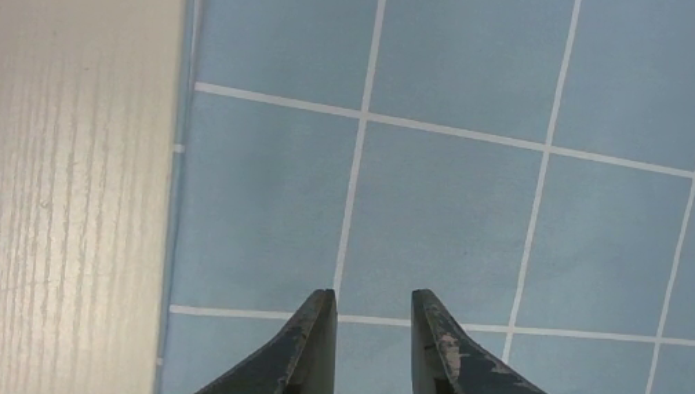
- Which one is more distant from the lens: the point at x=413, y=221 or the point at x=266, y=368?
= point at x=413, y=221
- How far off is the point at x=508, y=33 from whoever took this picture, in m?
= 0.241
- Compute the norm of the vector from the point at x=266, y=368 to the point at x=370, y=186. (Unit: m)
= 0.149
